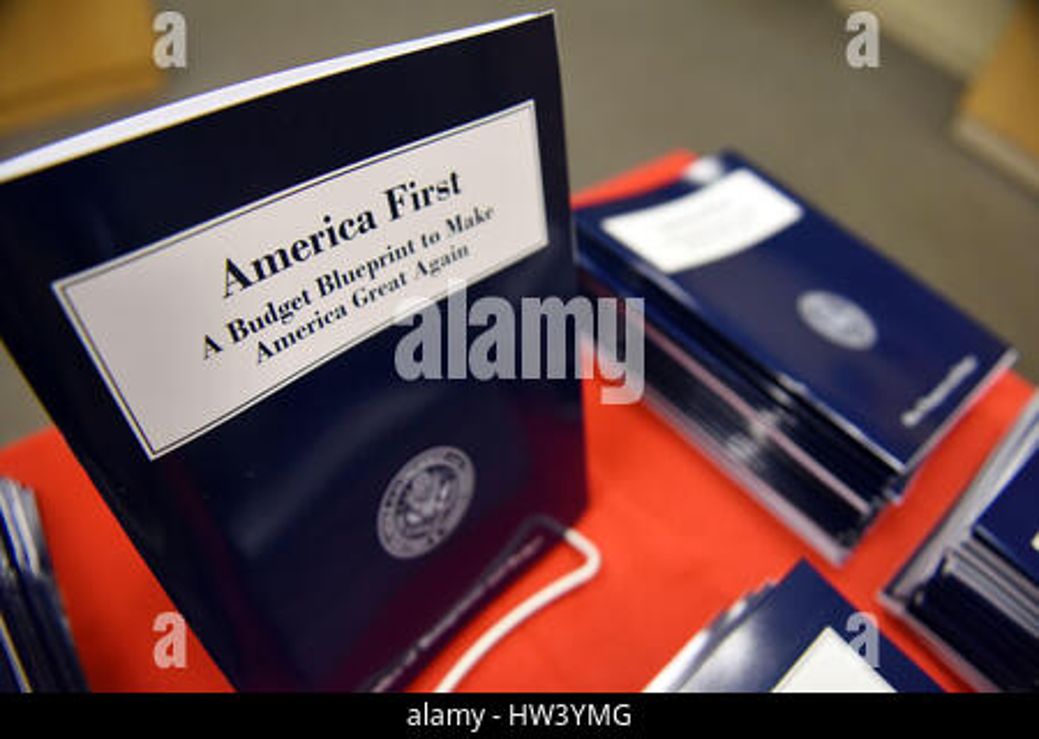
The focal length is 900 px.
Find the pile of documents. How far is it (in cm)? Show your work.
Location: (783, 342)
Opposite edges: (617, 199), (922, 458)
Apparent size = sqrt((922 - 617)**2 + (458 - 199)**2) = 400 px
Physical size ~ 17.2 cm
Distance = focal length * physical size / apparent size = 900 * 17.2 / 400 = 38.7 cm
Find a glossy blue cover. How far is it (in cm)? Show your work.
Location: (809, 356)
Opposite edges: (587, 208), (970, 398)
Apparent size = sqrt((970 - 587)**2 + (398 - 208)**2) = 428 px
Physical size ~ 18.3 cm
Distance = focal length * physical size / apparent size = 900 * 18.3 / 428 = 38.5 cm
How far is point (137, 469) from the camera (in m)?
0.25
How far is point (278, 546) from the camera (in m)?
0.28
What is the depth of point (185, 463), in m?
0.26
